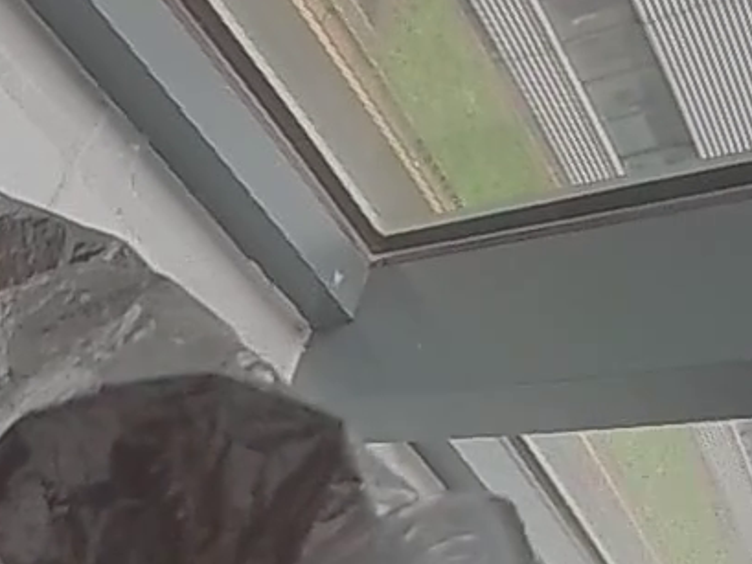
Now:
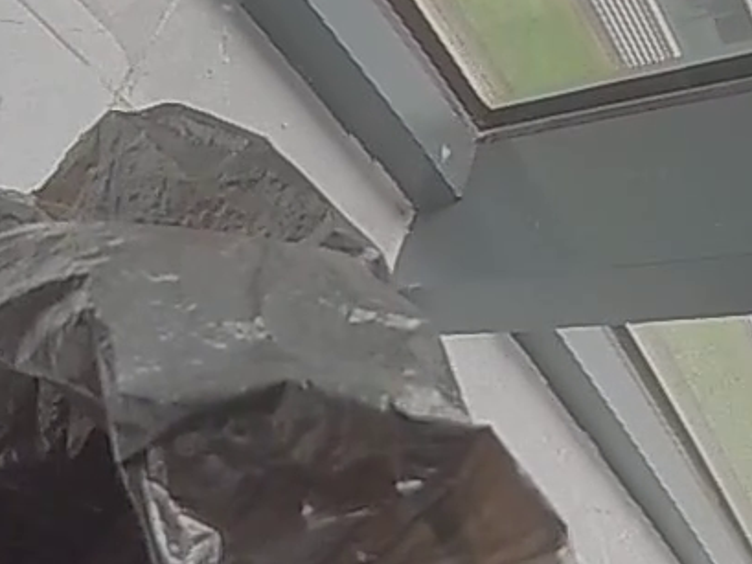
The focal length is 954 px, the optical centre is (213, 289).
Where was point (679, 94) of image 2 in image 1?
[584, 219]
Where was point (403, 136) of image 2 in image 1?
[298, 263]
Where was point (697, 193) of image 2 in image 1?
[589, 309]
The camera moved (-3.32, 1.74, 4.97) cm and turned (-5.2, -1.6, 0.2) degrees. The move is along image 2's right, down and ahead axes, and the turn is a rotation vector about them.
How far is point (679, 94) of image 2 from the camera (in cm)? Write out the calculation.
In image 1: (584, 219)
Lens distortion: too large to triangulate
Estimated depth ≈ 61.5 cm
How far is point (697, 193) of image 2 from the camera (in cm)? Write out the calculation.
In image 1: (589, 309)
Lens distortion: too large to triangulate
Estimated depth ≈ 56.1 cm
